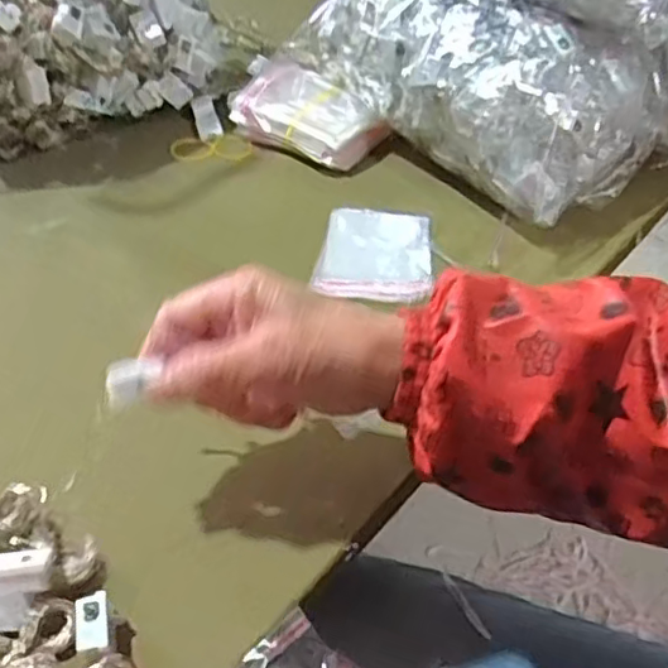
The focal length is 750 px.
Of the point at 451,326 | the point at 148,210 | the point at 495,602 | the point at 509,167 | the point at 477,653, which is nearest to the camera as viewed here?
the point at 451,326

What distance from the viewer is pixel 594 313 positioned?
32.9 centimetres

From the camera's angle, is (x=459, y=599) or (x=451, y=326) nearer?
(x=451, y=326)

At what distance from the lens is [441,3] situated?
0.55m

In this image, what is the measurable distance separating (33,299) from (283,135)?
0.23 meters

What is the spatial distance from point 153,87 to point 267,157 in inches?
4.33

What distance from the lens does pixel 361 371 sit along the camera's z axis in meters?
0.32

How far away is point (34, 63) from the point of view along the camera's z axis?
56.2 centimetres

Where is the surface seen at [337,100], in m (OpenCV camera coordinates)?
(0.004, -0.185, 0.617)

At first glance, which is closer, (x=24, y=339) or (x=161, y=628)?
(x=161, y=628)

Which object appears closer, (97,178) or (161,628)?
(161,628)

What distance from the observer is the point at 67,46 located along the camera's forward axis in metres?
0.56

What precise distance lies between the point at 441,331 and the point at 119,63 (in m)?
0.41

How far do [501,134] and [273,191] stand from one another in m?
0.18

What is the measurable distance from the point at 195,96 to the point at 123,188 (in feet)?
0.41

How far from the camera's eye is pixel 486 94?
1.681 ft

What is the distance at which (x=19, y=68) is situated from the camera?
0.56m

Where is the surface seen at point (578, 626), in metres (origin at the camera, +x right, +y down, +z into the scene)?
(0.147, 0.176, 0.428)

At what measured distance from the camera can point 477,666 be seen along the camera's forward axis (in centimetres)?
39.5

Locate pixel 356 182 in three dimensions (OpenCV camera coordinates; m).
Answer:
(0.018, -0.113, 0.579)

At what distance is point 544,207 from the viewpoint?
0.50 m

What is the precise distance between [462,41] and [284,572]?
0.38m

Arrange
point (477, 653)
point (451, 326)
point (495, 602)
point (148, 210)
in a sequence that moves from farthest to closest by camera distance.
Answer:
point (148, 210) > point (495, 602) > point (477, 653) > point (451, 326)
